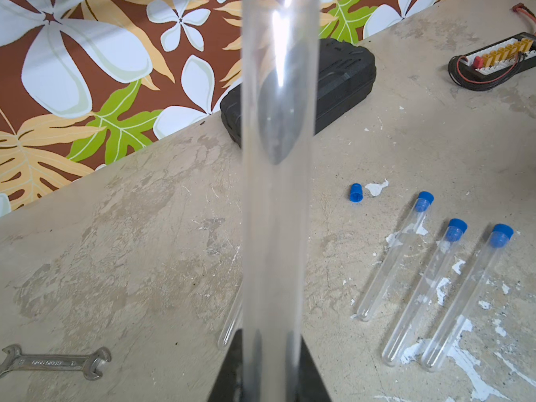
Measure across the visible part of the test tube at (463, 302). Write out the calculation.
True size ≈ 15.8 cm
Edges: (427, 369), (507, 225)
Apparent size = √((507 − 427)² + (369 − 225)²) = 165 px
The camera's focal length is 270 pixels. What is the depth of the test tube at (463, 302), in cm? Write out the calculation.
Depth = focal length × true size / apparent size = 270 × 15.8 / 165 = 25.9 cm
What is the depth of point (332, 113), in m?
0.42
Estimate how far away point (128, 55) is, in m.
0.43
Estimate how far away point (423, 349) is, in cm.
23.6
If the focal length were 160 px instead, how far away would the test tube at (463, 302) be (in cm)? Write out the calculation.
Depth = focal length × true size / apparent size = 160 × 15.8 / 165 = 15.3 cm
